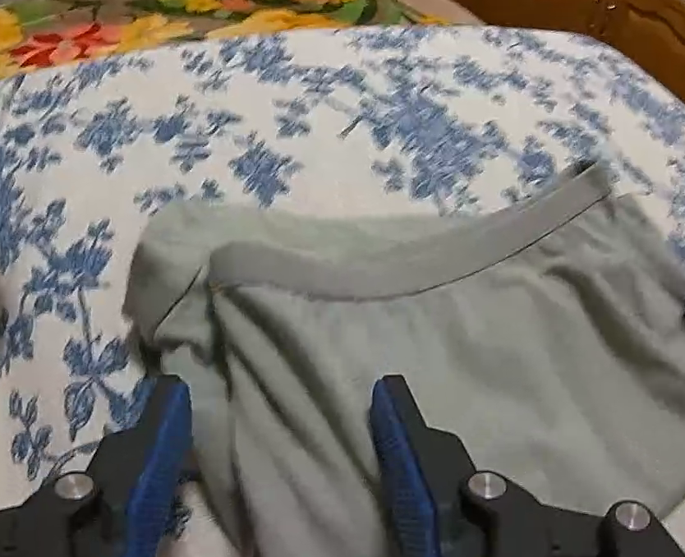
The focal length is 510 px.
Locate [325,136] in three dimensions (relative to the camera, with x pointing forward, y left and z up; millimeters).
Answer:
(240, 8, 69)

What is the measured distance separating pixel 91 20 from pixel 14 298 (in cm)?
104.8

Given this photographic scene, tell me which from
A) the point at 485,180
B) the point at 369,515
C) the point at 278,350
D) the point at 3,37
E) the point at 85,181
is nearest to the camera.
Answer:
the point at 369,515

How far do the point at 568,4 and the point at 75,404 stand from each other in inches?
64.89

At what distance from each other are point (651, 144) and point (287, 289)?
293 millimetres

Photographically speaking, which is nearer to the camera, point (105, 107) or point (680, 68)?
point (105, 107)

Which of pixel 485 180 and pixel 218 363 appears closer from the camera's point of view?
pixel 218 363

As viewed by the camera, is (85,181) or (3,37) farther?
(3,37)

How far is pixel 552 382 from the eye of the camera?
0.153m

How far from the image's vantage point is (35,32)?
86.2 centimetres

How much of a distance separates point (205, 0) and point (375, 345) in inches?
44.69

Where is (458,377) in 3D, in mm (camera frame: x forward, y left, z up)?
(147, -35, -30)

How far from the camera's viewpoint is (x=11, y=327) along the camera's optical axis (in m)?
0.149

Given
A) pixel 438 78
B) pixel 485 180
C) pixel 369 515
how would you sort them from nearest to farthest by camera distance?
pixel 369 515 → pixel 485 180 → pixel 438 78

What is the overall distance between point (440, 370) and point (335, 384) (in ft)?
0.127

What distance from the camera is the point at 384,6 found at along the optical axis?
1092 mm

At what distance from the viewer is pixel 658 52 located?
1066 mm

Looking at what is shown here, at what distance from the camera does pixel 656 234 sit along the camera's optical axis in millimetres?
198

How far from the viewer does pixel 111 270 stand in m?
0.173

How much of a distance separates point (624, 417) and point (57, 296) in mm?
203

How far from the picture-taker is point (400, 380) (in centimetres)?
11.6

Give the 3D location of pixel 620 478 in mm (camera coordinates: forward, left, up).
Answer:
(133, -89, -63)

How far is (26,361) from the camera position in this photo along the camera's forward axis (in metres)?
0.143
